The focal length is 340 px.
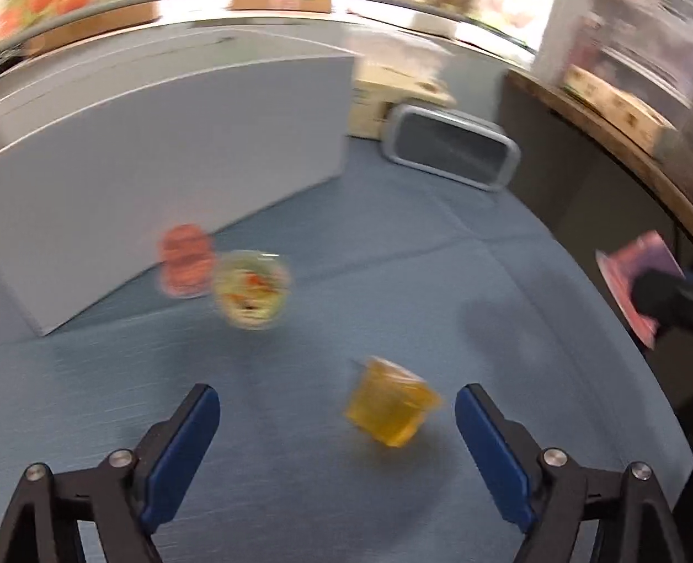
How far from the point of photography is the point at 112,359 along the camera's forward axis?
0.155 meters

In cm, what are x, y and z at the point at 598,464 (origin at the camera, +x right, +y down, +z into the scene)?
(17.2, 12.1, 15.6)

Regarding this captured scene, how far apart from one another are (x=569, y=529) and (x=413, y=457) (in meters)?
0.117

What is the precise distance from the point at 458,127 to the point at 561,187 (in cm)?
94.4

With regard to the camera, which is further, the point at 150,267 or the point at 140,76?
the point at 140,76

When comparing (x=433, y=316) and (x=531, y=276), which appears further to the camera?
(x=531, y=276)

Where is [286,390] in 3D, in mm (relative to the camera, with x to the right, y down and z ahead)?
(-31, 56, 166)

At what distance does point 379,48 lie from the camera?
315mm

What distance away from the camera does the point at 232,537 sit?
0.111 metres

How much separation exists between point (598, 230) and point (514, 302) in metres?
1.127

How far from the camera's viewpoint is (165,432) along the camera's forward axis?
0.250 ft

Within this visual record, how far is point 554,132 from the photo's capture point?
758 millimetres

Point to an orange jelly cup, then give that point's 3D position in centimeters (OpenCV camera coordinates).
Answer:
[390, 403], at (1.8, 5.0, 13.3)

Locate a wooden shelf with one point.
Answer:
(618,143)

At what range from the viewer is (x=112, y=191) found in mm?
147

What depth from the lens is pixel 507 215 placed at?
32.5 cm

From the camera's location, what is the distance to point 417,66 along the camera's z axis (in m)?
0.342

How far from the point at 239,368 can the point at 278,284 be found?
49 millimetres

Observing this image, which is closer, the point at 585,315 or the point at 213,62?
the point at 585,315
